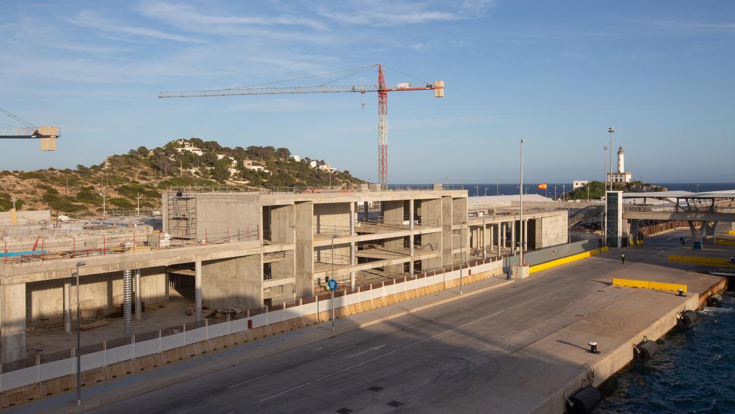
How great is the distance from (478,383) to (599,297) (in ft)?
81.8

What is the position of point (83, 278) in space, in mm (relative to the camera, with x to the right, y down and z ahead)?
(-20427, 5112, 39375)

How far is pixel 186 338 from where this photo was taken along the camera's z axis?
101ft

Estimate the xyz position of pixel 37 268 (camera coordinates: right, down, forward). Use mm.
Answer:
(-17568, 3256, 29094)

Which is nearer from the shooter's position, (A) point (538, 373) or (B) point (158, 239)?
(A) point (538, 373)

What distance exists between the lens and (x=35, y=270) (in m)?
29.0

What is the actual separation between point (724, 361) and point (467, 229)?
31.2 m

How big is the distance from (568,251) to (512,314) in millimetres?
33541

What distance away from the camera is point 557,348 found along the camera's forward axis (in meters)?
32.9

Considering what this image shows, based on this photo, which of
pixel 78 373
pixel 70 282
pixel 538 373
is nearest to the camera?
pixel 78 373

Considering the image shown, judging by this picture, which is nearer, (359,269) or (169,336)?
(169,336)

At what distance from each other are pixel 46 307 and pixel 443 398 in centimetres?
2881

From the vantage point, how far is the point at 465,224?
197 ft

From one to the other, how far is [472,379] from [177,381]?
14.9m

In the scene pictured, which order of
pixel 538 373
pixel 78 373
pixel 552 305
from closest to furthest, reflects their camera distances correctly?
pixel 78 373
pixel 538 373
pixel 552 305

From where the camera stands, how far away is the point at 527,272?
192 feet

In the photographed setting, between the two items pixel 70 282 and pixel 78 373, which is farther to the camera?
pixel 70 282

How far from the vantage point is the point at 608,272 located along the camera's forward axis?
60.4 m

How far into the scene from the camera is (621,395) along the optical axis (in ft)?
97.9

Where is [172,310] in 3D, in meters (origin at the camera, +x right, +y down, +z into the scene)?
(-15.26, 8.10, 42.81)

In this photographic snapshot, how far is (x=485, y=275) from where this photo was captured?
5706 cm

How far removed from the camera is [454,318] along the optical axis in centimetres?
4062

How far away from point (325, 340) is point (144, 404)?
42.0ft
